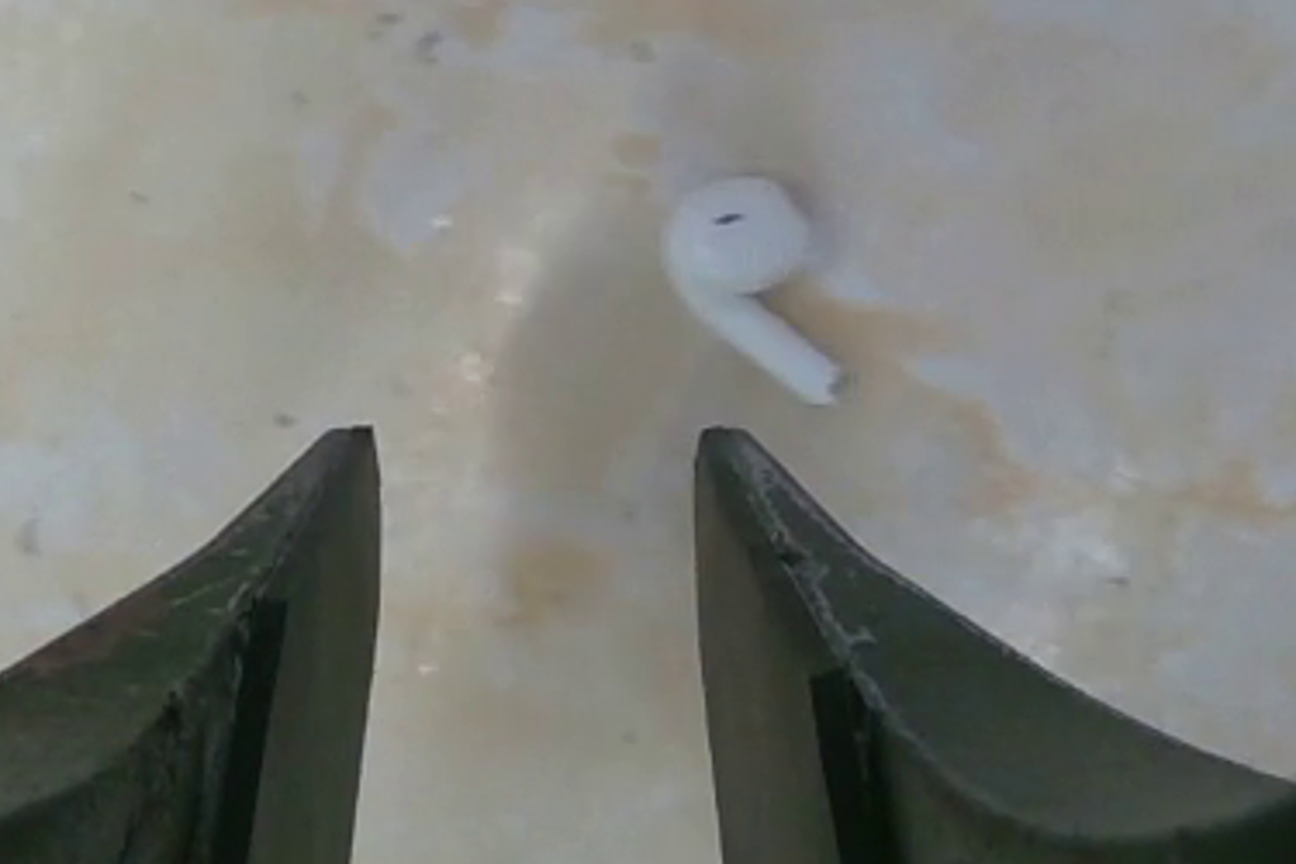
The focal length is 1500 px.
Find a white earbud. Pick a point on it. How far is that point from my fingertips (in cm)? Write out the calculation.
Where the fingertips would meet: pixel (538, 458), depth ≈ 14.9 cm
White earbud: pixel (734, 243), depth ≈ 19.7 cm
Forward = object depth − fingertip depth = 19.7 − 14.9 = 4.8 cm
Right of the fingertips ≈ 2.4 cm
Down from the fingertips ≈ -2.2 cm
Straight-line distance = √(forward² + right² + down²) = √(4.8² + 2.4² + (-2.2)²) = 5.8 cm
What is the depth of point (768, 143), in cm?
19.6
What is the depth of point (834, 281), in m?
0.196
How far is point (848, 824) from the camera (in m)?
0.070
